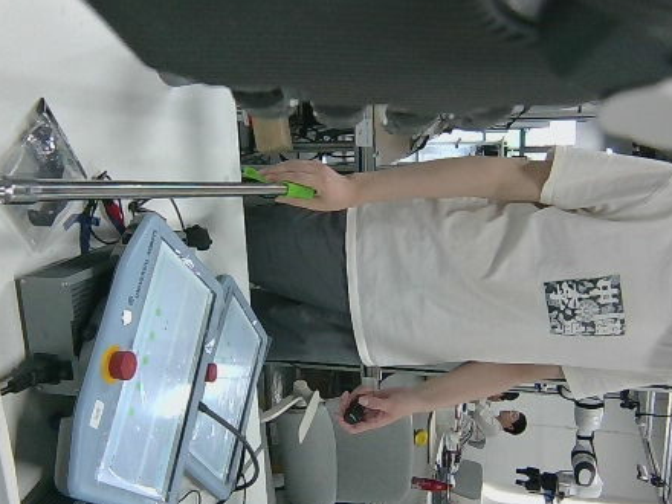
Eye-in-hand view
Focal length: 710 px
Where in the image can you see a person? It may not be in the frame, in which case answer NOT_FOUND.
column 462, row 266
